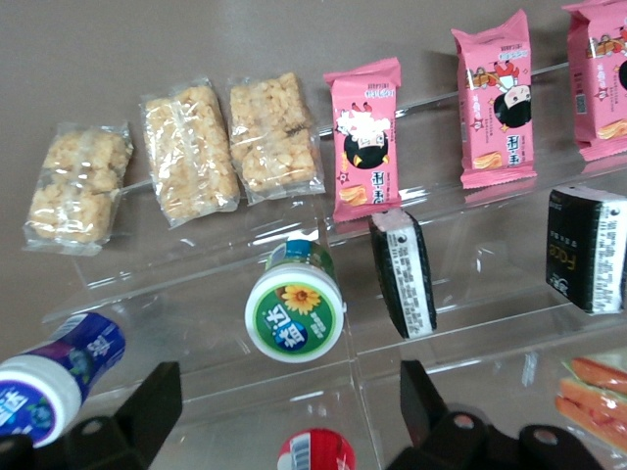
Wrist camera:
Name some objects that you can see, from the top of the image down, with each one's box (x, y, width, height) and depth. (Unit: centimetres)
1. pink snack package: [563, 0, 64, 162], 26.9 cm
2. pink snack package: [452, 10, 85, 179], 27.5 cm
3. pink snack package: [324, 58, 78, 164], 28.0 cm
4. black snack package: [546, 186, 81, 128], 22.9 cm
5. black snack package: [368, 209, 69, 130], 22.5 cm
6. green white plastic bottle: [245, 240, 101, 123], 20.5 cm
7. blue white plastic bottle: [0, 312, 125, 135], 21.5 cm
8. packaged sandwich: [555, 348, 72, 104], 21.6 cm

